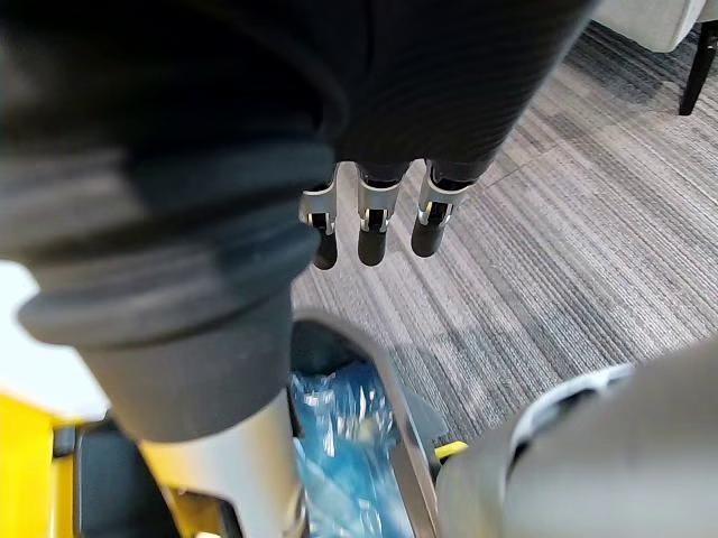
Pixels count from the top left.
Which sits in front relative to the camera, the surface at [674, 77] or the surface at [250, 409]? The surface at [250, 409].
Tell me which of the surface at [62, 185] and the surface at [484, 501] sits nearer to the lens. Pretty sure it's the surface at [62, 185].
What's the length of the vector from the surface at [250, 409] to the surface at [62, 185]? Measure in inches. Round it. They're about 2 in apart.
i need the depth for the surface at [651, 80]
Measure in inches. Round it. 23 in or so.
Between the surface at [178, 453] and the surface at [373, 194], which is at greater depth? The surface at [373, 194] is further.
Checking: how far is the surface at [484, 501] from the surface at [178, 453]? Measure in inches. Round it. approx 5 in
